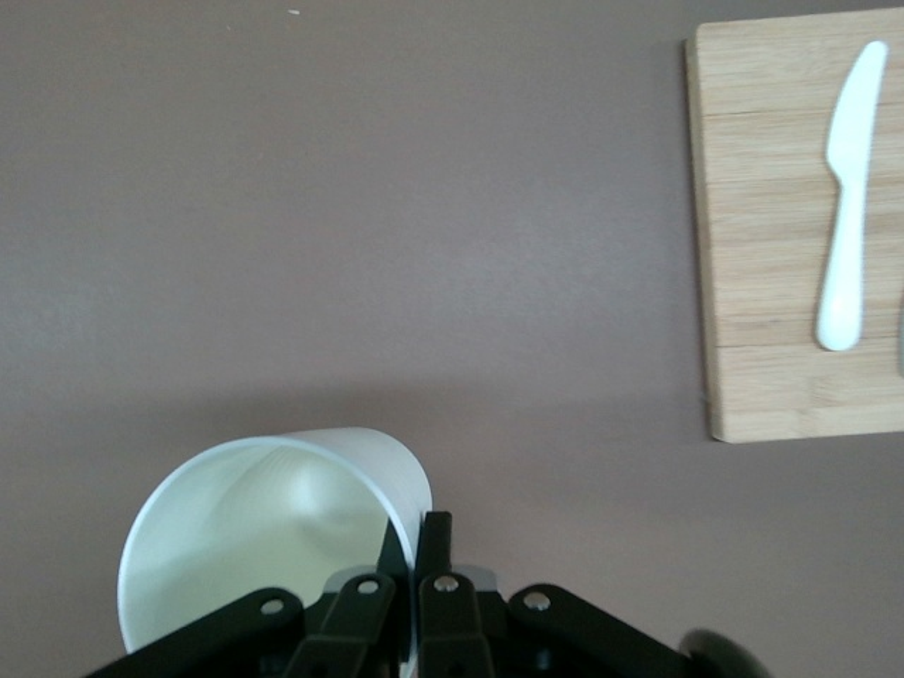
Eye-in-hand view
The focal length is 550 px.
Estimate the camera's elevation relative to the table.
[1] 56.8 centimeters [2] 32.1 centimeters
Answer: 2
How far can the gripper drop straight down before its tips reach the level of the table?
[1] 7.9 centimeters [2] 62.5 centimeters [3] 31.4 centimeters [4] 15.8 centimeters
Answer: 4
